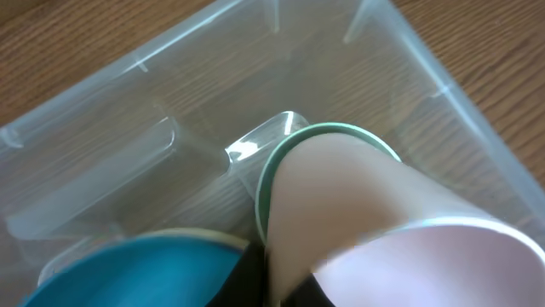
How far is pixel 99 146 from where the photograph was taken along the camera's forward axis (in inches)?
9.17

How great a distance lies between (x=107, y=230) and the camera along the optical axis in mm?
221

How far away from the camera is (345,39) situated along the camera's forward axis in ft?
0.80

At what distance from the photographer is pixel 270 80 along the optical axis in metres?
0.24

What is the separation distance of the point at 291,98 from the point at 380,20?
0.354 feet

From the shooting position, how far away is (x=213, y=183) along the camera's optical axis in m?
0.23

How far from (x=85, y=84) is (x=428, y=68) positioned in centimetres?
30.0

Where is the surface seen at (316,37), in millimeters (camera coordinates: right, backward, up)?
(38, -244, 104)

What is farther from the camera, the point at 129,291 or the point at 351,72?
the point at 351,72

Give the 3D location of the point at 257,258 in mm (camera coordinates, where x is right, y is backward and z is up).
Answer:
(-5, -79, -30)

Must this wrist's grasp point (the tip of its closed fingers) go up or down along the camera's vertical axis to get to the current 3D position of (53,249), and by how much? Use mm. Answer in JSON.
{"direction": "down", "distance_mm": 43}

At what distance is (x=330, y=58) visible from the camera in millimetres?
241

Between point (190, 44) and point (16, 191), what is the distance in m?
0.19

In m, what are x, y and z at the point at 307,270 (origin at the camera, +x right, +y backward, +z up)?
(0.009, -0.069, -0.029)

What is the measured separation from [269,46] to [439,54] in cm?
15.0

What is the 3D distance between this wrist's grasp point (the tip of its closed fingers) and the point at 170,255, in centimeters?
5.5

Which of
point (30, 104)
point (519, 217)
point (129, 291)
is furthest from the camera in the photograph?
point (30, 104)

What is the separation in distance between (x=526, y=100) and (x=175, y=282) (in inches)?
11.82

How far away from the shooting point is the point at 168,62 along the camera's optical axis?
24.3cm

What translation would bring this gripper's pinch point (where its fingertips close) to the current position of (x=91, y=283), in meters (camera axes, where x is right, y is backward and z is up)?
(-0.081, -0.027, -0.024)

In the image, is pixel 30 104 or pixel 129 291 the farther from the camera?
pixel 30 104

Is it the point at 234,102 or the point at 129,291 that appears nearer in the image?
the point at 129,291

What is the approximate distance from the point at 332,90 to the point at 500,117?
5.64 inches

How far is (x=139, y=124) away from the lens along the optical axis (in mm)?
235

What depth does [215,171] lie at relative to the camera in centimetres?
22.7

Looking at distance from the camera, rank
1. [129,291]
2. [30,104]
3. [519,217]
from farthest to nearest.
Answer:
1. [30,104]
2. [519,217]
3. [129,291]

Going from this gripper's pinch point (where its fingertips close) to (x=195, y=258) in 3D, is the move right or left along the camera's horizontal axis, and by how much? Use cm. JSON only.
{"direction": "left", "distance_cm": 3.5}
